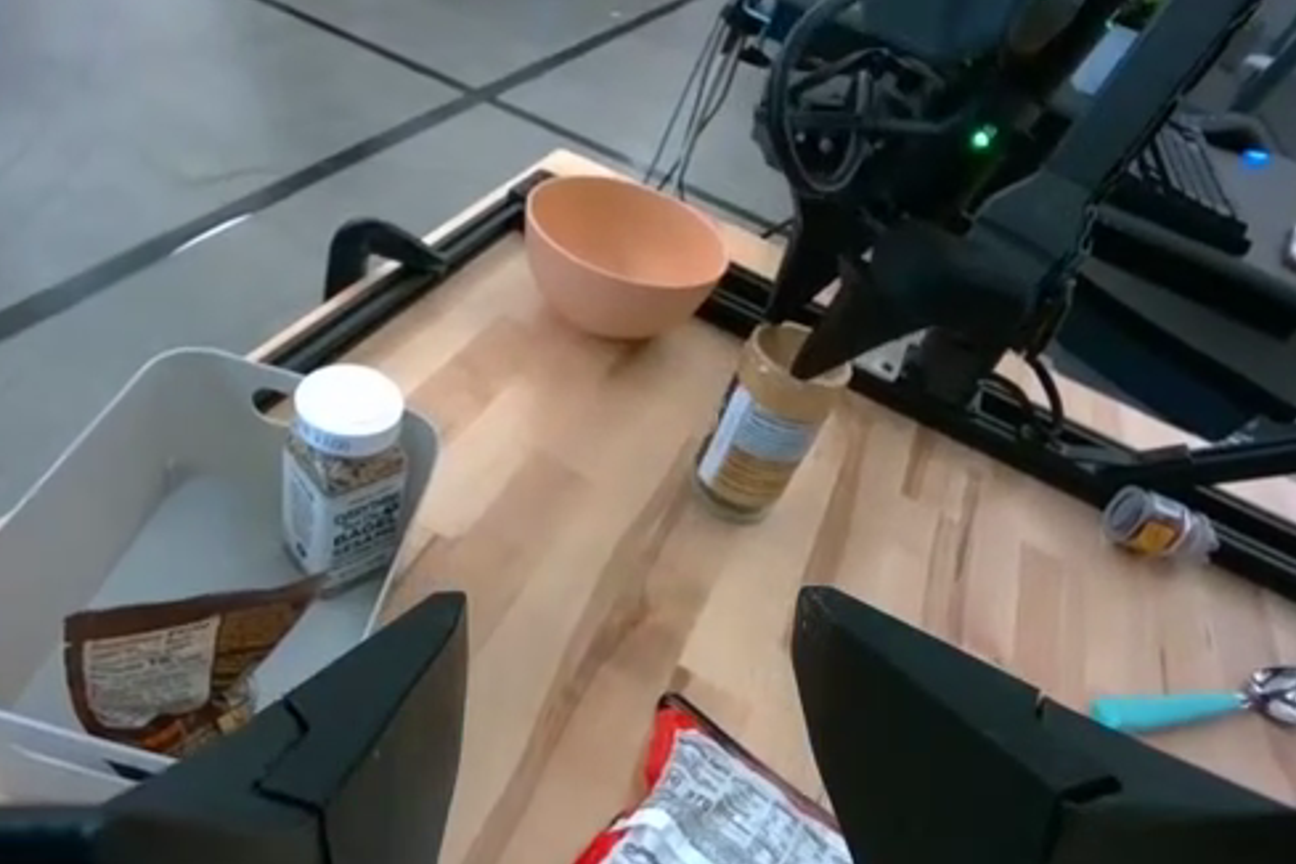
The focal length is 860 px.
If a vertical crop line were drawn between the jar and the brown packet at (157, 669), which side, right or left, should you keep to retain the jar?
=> right
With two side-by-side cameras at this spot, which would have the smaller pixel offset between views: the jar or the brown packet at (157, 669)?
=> the jar
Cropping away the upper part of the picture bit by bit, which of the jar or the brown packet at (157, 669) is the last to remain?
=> the brown packet
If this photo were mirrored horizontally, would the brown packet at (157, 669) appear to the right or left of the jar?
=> right
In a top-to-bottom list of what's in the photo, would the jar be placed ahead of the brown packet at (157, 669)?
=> yes
